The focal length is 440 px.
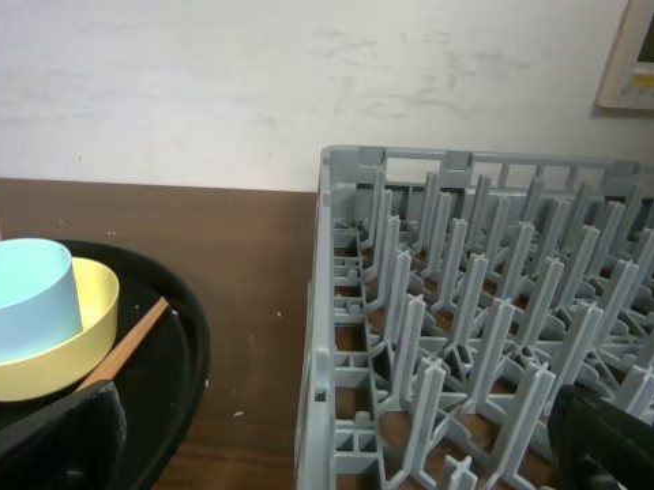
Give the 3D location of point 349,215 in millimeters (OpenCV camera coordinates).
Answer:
(26, -33, 505)

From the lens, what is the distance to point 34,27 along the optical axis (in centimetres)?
53.1

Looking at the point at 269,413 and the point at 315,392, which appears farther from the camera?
the point at 269,413

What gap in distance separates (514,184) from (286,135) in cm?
29.9

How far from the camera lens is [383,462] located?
10.08 inches

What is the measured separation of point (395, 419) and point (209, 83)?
0.462m

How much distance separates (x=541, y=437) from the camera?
0.273 meters

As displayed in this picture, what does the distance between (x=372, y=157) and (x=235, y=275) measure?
0.192 metres

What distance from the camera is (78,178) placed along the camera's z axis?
2.072 ft

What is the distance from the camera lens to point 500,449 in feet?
0.811

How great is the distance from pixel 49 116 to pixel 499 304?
1.990ft

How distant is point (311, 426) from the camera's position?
170 mm

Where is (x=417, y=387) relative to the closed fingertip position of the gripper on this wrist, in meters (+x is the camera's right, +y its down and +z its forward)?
(0.044, 0.036, 0.124)

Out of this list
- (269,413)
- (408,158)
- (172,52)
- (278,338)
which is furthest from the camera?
(172,52)

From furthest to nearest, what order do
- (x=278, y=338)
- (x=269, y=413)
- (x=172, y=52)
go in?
(x=172, y=52) → (x=278, y=338) → (x=269, y=413)

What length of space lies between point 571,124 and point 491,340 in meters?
0.430

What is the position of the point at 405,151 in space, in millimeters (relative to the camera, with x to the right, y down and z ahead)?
(86, -102, 481)

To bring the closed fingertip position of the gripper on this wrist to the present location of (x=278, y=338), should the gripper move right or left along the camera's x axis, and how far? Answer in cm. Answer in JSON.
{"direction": "left", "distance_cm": 4.1}

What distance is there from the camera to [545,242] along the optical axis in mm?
469

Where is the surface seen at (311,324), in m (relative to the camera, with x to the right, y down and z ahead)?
(-0.008, 0.042, 0.233)

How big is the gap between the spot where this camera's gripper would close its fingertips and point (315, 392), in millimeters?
94

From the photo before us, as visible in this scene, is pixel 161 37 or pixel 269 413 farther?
pixel 161 37

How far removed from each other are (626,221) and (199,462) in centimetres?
49.5

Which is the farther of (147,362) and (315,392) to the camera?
(147,362)

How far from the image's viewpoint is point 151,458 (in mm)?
262

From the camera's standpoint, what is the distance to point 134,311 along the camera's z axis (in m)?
0.374

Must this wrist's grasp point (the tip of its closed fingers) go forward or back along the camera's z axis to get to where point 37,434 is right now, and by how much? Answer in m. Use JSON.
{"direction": "back", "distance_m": 0.025}
